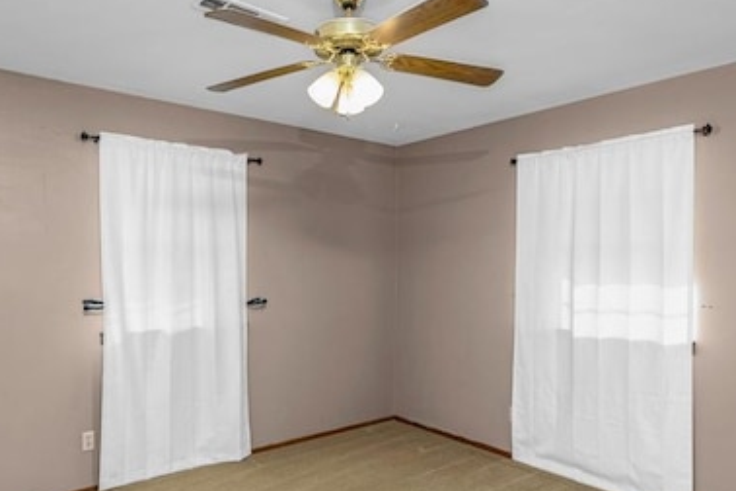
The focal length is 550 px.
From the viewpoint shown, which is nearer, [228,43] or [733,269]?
[228,43]

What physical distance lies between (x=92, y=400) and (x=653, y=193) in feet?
11.7

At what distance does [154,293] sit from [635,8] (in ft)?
9.59

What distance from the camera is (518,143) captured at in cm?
414

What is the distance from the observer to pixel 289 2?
88.9 inches

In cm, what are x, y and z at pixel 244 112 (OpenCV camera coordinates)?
(-89, -93, 384)

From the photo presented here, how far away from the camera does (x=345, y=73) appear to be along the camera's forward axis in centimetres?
202

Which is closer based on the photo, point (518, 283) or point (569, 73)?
point (569, 73)

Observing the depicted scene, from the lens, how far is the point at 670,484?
10.8 feet

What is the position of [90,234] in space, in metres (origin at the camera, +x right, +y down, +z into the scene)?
(-1.70, -0.06, 3.15)

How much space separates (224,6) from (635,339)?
3.02m

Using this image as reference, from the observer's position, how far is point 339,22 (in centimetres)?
187

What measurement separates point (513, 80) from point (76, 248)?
2.76m

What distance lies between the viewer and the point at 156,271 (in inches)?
133

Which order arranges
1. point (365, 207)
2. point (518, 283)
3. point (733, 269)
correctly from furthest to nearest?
point (365, 207), point (518, 283), point (733, 269)

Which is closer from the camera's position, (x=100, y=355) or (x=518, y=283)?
(x=100, y=355)

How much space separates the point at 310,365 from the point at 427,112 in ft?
6.93

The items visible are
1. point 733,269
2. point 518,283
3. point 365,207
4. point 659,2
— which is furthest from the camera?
point 365,207

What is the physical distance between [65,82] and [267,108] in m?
1.28

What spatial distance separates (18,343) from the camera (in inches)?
112

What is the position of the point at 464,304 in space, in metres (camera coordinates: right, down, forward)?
(0.73, 0.48, 4.44)

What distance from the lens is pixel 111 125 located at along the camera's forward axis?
10.8 ft

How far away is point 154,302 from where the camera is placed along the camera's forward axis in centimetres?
336
